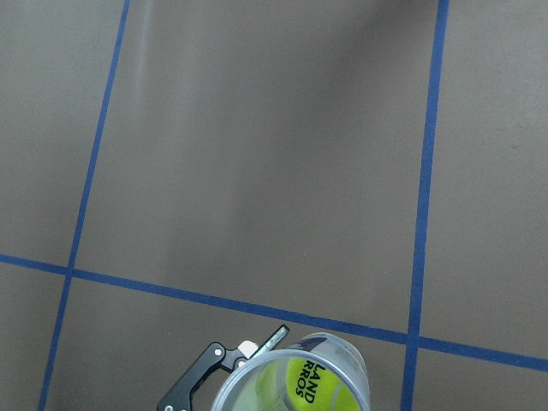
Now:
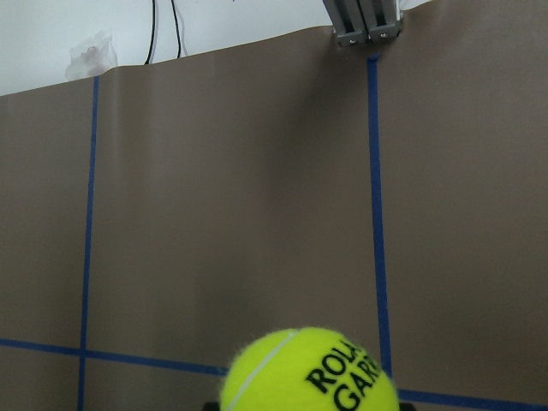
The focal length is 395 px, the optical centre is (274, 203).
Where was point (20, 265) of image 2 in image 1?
[10, 176]
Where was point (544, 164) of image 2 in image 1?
out of view
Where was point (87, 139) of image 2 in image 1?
[108, 48]
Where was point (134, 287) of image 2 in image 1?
[138, 209]
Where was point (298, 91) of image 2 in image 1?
[352, 21]
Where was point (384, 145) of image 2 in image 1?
[440, 86]
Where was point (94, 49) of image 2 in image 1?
out of view
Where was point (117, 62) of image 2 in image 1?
out of view
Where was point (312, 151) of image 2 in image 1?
[360, 85]
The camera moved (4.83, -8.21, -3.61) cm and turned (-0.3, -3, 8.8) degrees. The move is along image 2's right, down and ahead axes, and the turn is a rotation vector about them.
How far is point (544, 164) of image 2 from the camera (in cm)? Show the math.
Match in image 1: out of view, so can't triangulate
Depth: about 36.1 cm
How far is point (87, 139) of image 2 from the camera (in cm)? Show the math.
Match in image 1: (108, 48)
Lens distortion: small
With the camera's turn undone = (108, 48) rotated by (0.3, 3, -8.8) degrees = (110, 74)
Disparity in y = 74 - 139 = -65 px
Pixels from centre = 74 - 203 = -129 px
Depth = (focal length * move down - pixels from centre * move ahead) / disparity = (395 * (-8.21) - (-129) * (-3.61)) / (-65) = (-3242.95 - 465.69) / (-65) = -3708.64 / (-65) = 57.1 cm
